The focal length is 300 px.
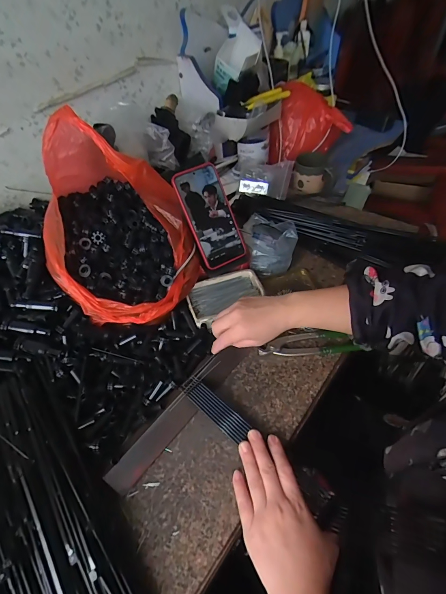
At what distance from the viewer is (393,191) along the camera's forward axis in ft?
4.63

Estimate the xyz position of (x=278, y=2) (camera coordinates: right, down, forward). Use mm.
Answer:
(183, -965, 986)

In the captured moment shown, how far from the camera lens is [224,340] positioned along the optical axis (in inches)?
16.71

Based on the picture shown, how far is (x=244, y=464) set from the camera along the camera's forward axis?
0.36 m

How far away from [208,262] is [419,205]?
1.47m

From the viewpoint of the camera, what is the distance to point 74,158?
0.47m

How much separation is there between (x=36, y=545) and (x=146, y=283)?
32.2 cm

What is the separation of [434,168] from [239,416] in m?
1.28

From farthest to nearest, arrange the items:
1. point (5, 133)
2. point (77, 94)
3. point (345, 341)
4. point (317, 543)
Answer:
point (77, 94) > point (5, 133) > point (345, 341) > point (317, 543)

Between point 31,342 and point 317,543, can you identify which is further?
point 31,342

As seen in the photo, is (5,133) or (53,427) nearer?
(53,427)

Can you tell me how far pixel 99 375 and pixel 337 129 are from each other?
0.89 metres

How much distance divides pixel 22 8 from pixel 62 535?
75.6 centimetres

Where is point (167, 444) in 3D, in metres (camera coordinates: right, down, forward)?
(-0.073, 0.194, 0.394)

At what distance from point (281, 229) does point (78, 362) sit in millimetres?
436

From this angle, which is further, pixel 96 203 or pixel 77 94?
pixel 77 94

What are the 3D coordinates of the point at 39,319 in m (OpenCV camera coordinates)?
(-0.261, 0.032, 0.427)

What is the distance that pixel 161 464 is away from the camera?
15.12 inches

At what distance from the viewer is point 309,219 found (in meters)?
0.61

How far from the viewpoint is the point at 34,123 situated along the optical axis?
579 millimetres

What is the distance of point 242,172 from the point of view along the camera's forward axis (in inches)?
30.35

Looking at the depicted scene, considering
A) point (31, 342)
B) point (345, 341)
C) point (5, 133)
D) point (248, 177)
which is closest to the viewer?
point (31, 342)

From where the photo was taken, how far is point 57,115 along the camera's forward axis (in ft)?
1.36
